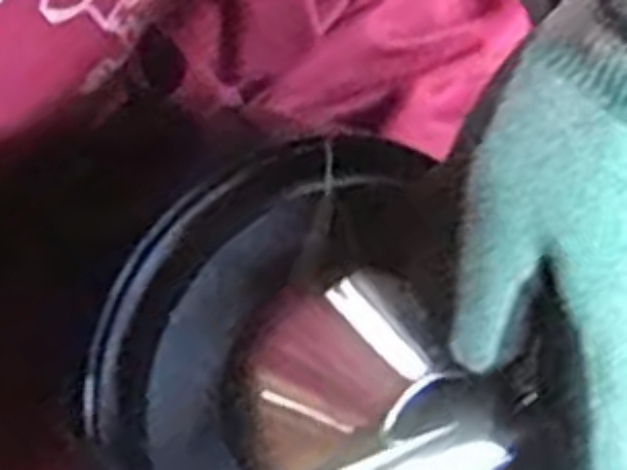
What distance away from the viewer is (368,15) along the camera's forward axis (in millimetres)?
447

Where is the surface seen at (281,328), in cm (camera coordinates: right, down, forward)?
(-0.8, 2.4, 32.4)

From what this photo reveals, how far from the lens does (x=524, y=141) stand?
9.63 inches

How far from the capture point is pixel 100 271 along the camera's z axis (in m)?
0.434

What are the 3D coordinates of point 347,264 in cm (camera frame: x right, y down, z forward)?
(0.9, 0.8, 32.6)

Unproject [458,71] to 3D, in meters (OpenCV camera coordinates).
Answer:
(0.055, -0.062, 0.458)

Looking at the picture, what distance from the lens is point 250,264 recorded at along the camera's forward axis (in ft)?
1.067

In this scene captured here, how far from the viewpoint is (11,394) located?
42.8cm

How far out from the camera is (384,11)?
1.476ft

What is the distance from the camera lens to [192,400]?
0.317 m

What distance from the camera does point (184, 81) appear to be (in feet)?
1.377

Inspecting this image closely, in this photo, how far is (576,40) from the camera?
249 mm
